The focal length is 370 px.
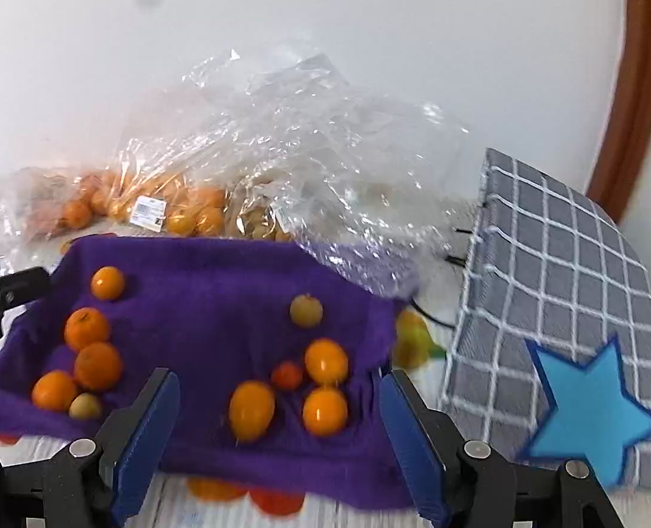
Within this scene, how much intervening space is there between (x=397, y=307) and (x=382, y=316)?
0.100 ft

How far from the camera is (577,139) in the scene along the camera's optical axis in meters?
0.438

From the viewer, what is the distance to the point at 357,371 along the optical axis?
27.1 centimetres

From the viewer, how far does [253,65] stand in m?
0.399

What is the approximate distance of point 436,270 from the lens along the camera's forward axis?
375 mm

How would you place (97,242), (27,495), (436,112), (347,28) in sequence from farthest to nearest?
(347,28)
(97,242)
(436,112)
(27,495)

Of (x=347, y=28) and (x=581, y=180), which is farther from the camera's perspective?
(x=581, y=180)

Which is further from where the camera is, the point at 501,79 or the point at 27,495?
the point at 501,79

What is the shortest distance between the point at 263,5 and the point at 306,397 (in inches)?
16.57

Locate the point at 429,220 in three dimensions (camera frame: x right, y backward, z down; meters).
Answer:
(0.095, -0.323, -0.039)

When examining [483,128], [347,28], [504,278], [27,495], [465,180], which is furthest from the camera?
[465,180]

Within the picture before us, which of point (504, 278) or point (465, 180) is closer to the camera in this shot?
point (504, 278)

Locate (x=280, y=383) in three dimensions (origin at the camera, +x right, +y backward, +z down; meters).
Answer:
(-0.032, -0.259, 0.088)

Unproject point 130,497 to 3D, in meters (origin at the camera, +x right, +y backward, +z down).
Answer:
(-0.041, -0.060, 0.052)

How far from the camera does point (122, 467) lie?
6.1 cm

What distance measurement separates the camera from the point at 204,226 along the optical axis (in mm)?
400

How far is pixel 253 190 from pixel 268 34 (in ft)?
0.651

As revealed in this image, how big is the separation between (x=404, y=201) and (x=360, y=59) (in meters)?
0.207

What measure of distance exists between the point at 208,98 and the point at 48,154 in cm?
33.0

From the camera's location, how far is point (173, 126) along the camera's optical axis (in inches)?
15.79

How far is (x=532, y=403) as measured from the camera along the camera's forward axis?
24.3 cm

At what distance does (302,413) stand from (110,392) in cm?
15.9

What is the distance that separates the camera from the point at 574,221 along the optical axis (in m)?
0.339
